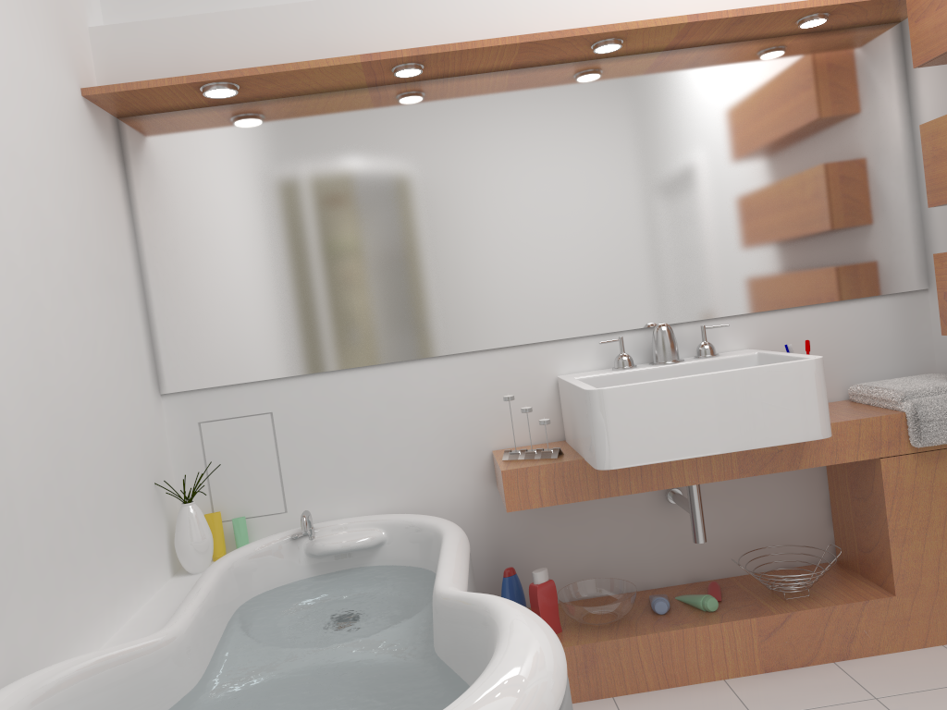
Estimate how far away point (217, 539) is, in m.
2.621
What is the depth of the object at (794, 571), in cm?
256.0
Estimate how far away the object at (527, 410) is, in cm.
248.7
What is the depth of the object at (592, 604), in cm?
254.9
